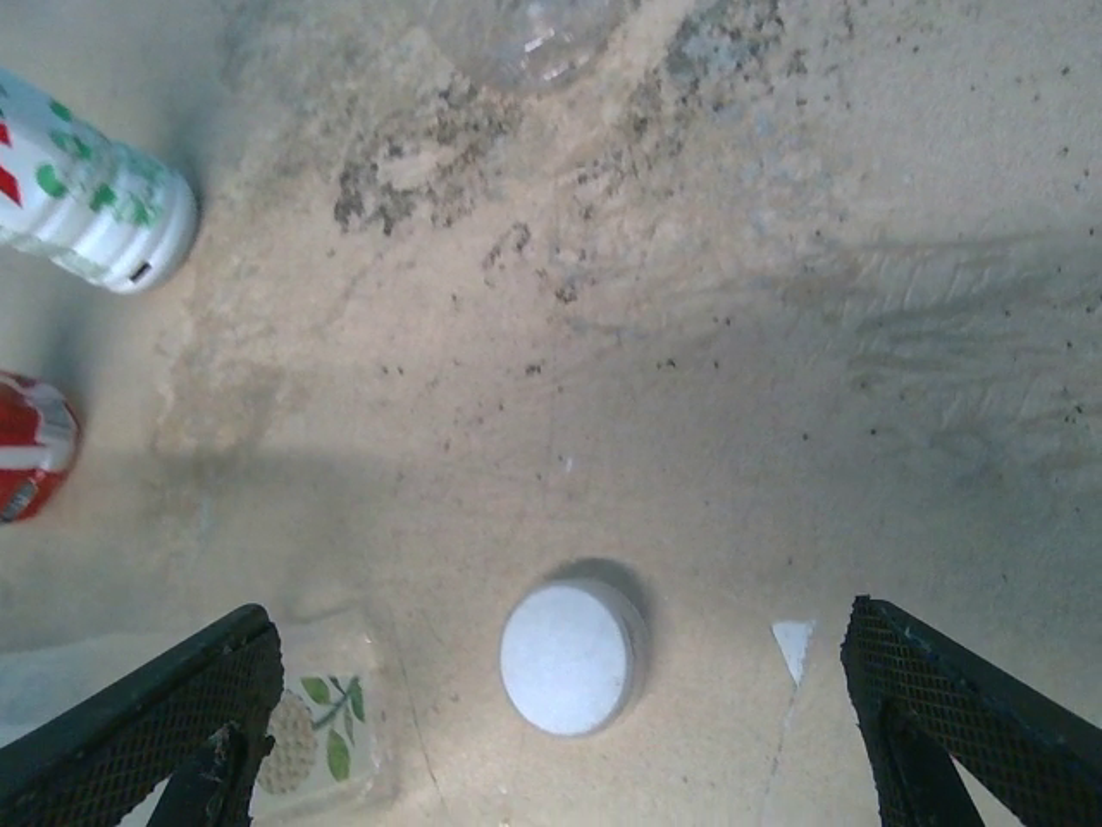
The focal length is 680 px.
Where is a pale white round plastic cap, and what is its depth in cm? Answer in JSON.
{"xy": [569, 659], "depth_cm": 17.1}
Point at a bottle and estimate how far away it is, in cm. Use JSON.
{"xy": [93, 205], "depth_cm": 28.4}
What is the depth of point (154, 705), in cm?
6.8
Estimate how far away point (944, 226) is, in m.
0.168
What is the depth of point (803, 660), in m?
0.158
